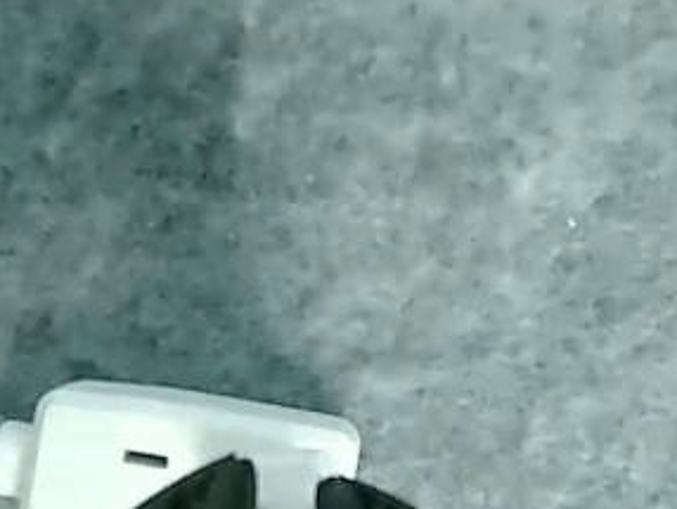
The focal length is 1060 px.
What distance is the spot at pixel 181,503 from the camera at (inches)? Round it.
5 in
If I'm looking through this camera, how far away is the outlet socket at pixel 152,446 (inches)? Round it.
6 in
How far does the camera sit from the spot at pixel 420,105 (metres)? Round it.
0.17 m
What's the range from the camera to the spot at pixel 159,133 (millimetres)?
171 mm
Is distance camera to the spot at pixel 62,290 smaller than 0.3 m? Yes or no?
yes
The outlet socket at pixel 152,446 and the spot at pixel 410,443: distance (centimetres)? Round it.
4 cm
